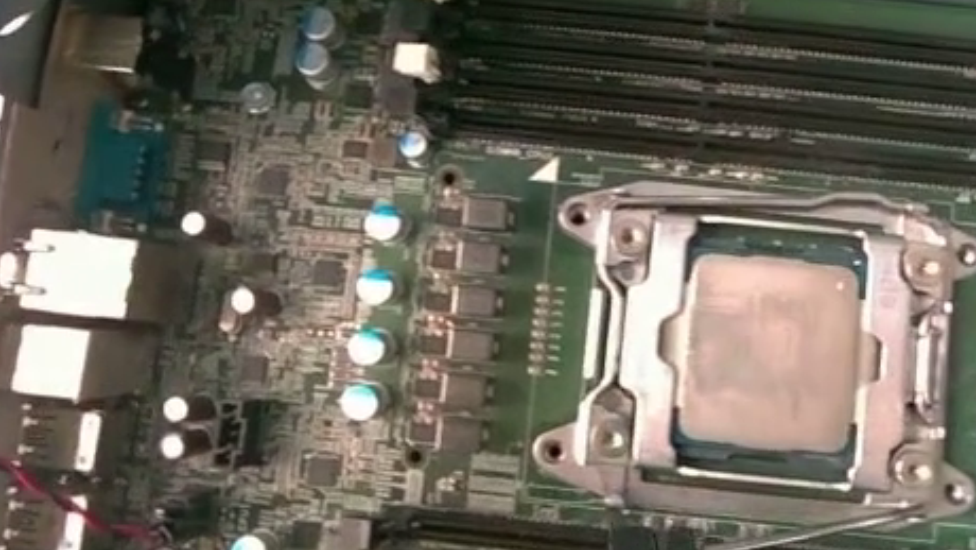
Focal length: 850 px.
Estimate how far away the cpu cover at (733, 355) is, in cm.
19.5
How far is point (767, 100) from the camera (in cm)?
20.5
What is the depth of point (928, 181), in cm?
20.2
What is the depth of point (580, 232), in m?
0.200
